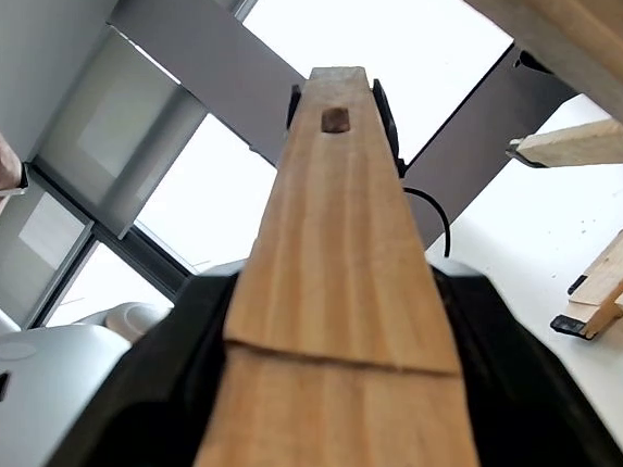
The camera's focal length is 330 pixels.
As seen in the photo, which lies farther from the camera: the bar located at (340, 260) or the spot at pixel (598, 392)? The spot at pixel (598, 392)
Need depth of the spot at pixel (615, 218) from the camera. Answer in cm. ~32.7 centimetres
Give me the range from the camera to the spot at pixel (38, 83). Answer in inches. ~73.0 inches
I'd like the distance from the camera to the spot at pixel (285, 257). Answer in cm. ~8.0 centimetres
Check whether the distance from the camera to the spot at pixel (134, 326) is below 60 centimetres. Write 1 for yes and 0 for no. 1
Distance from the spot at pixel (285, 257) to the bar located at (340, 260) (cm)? ~1.4 centimetres
